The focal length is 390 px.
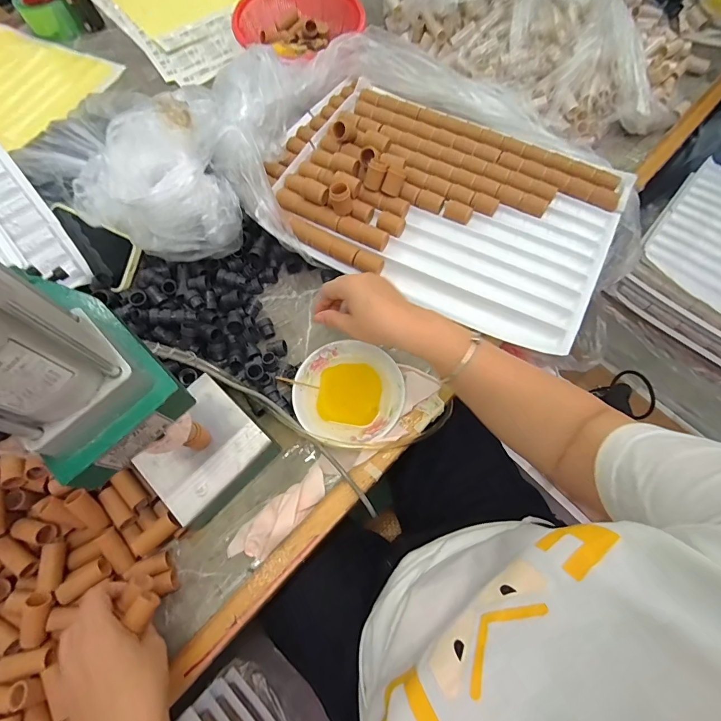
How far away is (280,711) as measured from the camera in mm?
551

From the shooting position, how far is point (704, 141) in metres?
0.788

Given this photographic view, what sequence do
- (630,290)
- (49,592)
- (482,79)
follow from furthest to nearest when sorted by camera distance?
(630,290) > (482,79) > (49,592)

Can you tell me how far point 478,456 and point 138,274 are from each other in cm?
54.0

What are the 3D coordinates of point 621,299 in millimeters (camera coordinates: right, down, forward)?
(506, -118, 761)

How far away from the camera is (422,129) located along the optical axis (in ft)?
1.920

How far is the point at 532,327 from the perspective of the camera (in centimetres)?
47.0

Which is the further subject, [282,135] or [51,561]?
[282,135]

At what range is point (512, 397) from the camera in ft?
1.269

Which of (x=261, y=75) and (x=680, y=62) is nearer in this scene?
(x=261, y=75)

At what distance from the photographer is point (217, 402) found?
45.1cm

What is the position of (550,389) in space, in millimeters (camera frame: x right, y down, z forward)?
(182, 28, 376)

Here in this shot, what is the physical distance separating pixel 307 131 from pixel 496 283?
0.399 meters

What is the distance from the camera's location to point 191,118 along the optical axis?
44.8 cm

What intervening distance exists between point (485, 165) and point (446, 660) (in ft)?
1.866

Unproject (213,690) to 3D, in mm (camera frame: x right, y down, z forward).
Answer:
(-184, 414, 492)

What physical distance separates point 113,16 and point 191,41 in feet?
0.660

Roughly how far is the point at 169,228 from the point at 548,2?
0.677m

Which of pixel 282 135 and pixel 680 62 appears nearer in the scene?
pixel 282 135

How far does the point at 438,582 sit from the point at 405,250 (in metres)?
0.383

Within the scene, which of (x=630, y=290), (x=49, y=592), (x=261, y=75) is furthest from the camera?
(x=630, y=290)

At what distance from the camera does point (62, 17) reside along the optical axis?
0.807 metres

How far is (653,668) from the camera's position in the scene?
0.574 feet
